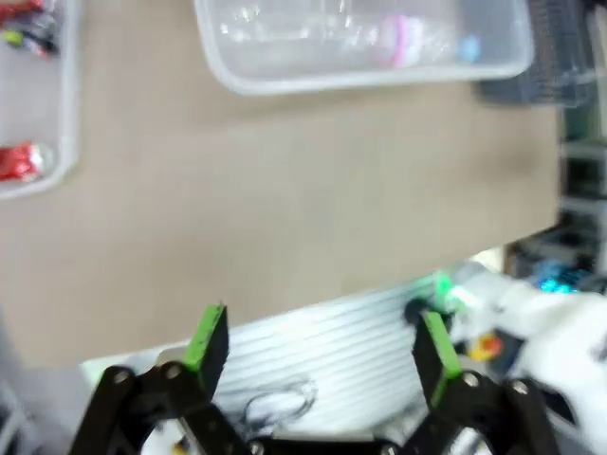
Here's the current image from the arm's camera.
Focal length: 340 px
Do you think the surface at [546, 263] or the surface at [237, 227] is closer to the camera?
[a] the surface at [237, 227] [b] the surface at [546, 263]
a
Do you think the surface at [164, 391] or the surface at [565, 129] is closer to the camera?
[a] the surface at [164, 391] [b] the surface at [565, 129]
a
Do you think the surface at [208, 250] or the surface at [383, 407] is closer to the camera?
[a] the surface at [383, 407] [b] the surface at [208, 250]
b
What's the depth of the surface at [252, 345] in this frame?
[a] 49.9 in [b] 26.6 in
b
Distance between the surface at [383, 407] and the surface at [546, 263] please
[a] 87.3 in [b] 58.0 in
b
